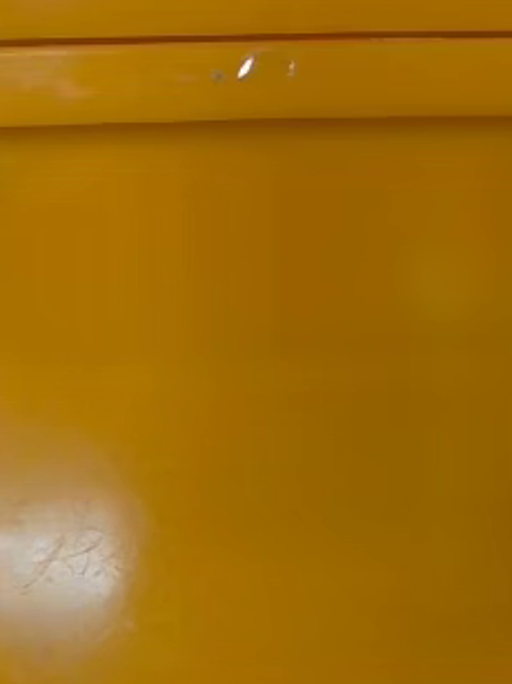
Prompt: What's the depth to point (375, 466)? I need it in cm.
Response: Maybe 28.7 cm.

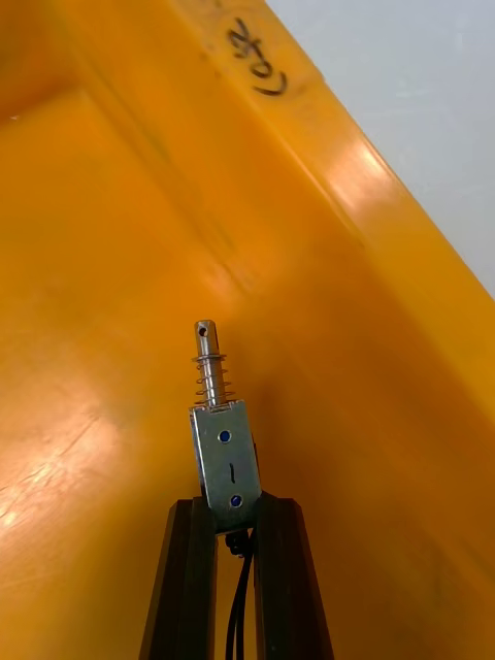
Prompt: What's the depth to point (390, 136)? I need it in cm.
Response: Maybe 15.7 cm.

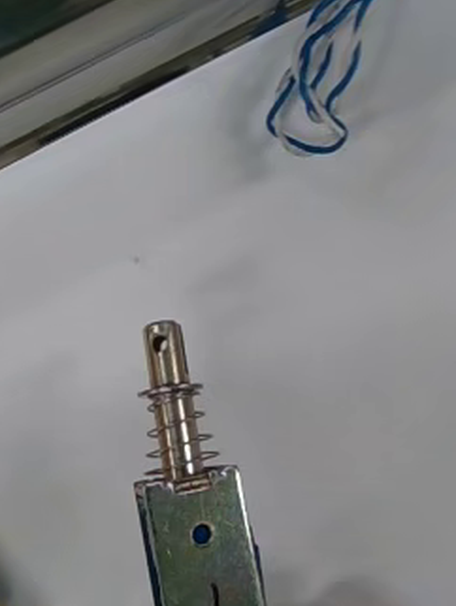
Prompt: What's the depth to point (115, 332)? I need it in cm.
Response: Maybe 13.6 cm.

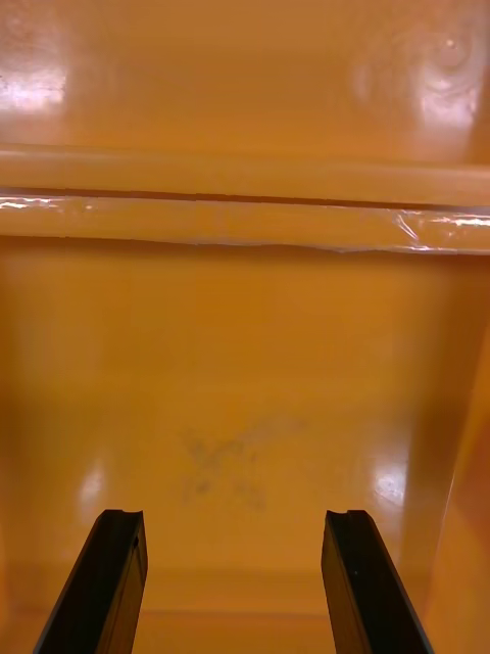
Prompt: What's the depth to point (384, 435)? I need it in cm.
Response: Maybe 25.2 cm.

